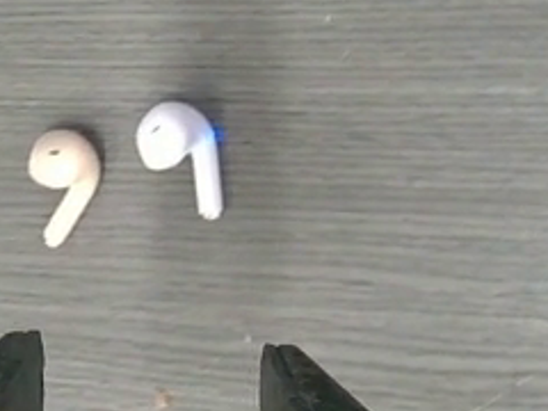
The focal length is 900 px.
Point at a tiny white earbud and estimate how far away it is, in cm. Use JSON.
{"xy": [65, 158], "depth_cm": 22.2}
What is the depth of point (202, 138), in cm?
21.9
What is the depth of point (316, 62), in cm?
21.4
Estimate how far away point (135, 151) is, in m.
0.230
